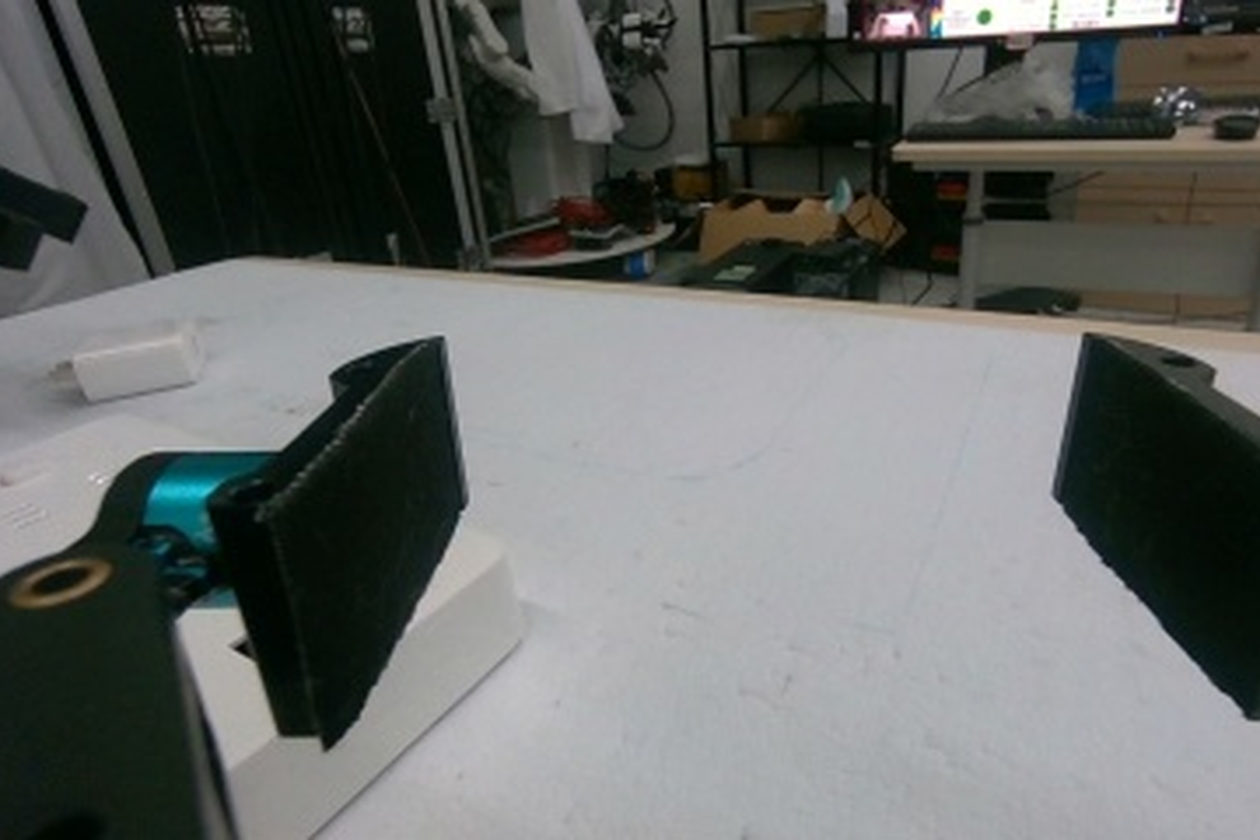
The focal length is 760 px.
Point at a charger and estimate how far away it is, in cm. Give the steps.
Pixel: (134, 358)
Endpoints: (122, 329), (134, 394)
Apparent span = √((134 - 122)² + (394 - 329)²) = 66 px
Physical span ≈ 3.6 cm
Distance from the camera = focal length × physical span / apparent span = 760 × 3.6 / 66 = 41.5 cm
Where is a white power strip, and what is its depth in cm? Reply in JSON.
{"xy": [33, 495], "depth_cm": 24.3}
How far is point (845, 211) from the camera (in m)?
2.603
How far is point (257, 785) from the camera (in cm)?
14.5
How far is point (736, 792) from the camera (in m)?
0.164
